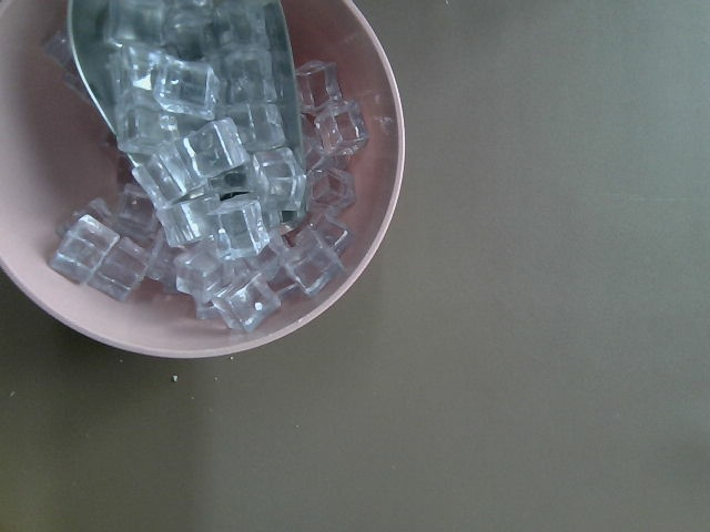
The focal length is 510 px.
The depth at point column 484, row 337 is 34.9 cm.
From the viewpoint of this photo, point column 642, row 171 is 35.9 cm away.
From the viewpoint of this photo, point column 404, row 248 is 34.2 cm away.
The segment joining point column 484, row 337 and point column 550, row 186 has a length of 11.3 cm.
Looking through the camera, point column 550, row 186 is about 35.2 cm away.
The straight-line distance between point column 26, row 245 and point column 554, row 503 is 36.0 cm.
As the crow flies, point column 642, row 171 to point column 404, row 248 is 17.9 cm.
